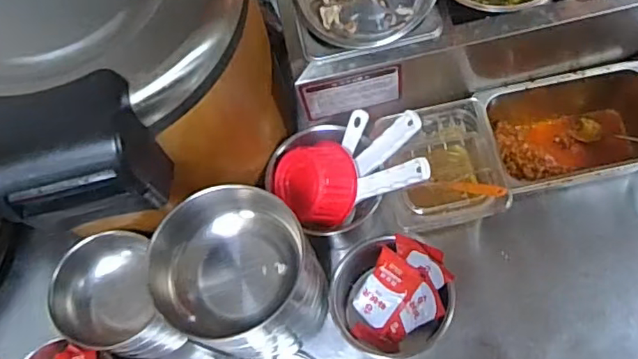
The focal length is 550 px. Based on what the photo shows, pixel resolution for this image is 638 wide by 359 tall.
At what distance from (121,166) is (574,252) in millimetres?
594

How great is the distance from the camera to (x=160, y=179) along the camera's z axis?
564mm

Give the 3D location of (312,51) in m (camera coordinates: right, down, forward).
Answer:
(-0.004, -0.157, 0.697)

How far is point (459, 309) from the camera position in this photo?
75.5cm

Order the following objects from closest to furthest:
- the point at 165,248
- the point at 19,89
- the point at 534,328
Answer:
the point at 19,89 < the point at 165,248 < the point at 534,328

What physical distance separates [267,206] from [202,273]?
0.396 feet

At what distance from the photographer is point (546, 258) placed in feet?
2.502

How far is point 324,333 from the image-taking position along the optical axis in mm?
744

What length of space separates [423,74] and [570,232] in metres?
0.310

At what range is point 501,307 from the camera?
29.14 inches

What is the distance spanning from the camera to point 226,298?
66.1 centimetres

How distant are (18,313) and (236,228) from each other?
44.7 centimetres

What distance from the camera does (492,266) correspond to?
2.506 feet

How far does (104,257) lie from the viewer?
70.6cm

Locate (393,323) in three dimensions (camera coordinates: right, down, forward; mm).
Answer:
(102, 194, 731)

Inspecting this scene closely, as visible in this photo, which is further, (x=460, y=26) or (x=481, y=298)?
(x=481, y=298)

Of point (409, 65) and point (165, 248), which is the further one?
point (409, 65)

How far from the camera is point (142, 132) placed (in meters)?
0.522

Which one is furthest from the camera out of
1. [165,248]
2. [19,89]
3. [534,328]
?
[534,328]

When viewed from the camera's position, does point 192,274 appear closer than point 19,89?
No

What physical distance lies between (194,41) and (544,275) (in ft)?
1.815

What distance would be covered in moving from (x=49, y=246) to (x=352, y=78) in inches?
20.60

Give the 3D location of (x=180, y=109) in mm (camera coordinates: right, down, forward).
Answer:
(-131, -67, 565)
